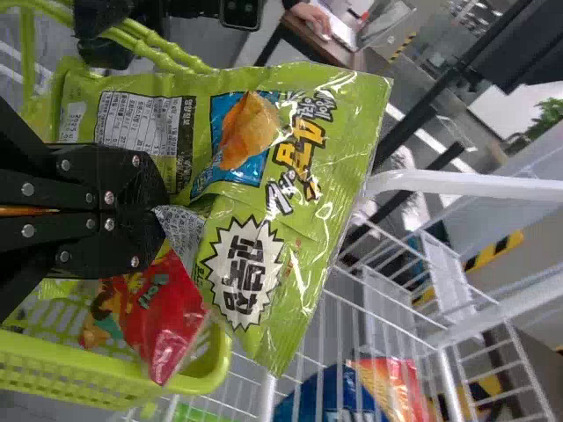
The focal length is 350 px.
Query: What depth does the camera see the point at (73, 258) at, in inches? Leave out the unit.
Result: 4.5
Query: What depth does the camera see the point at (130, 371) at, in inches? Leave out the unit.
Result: 10.4
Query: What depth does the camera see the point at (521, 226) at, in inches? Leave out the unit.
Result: 66.8
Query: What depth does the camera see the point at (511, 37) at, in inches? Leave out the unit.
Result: 55.8
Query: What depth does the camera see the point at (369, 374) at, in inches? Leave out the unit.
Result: 15.4
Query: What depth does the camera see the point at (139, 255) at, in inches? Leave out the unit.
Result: 5.8
